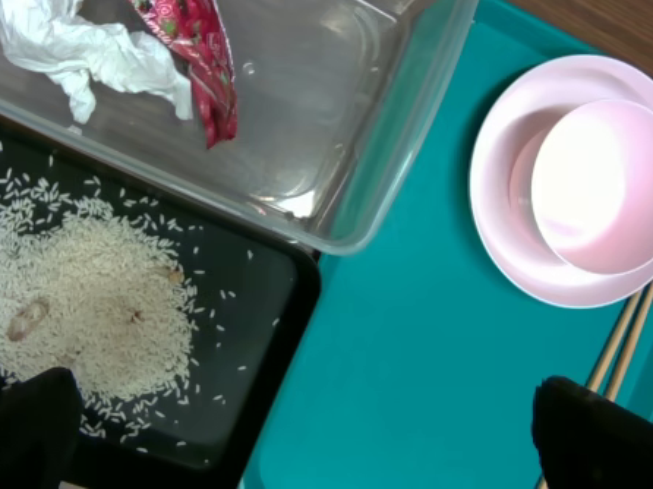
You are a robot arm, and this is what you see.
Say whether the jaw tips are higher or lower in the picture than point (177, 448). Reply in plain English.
The jaw tips are higher in the picture.
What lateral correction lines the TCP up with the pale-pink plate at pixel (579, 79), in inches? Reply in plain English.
That's 7.9 in to the right.
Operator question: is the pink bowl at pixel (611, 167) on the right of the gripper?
Yes.
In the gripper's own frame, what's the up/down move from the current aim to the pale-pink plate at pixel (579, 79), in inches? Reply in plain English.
Move 0.6 in up.
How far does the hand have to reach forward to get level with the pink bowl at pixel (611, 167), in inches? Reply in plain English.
10.8 in more.
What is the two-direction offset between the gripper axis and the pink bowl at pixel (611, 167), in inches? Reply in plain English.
Go 9.1 in to the right and 1.8 in down.
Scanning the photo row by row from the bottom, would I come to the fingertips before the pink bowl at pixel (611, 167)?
Yes.
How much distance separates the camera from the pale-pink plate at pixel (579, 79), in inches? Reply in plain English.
About 13.8 in from the camera.
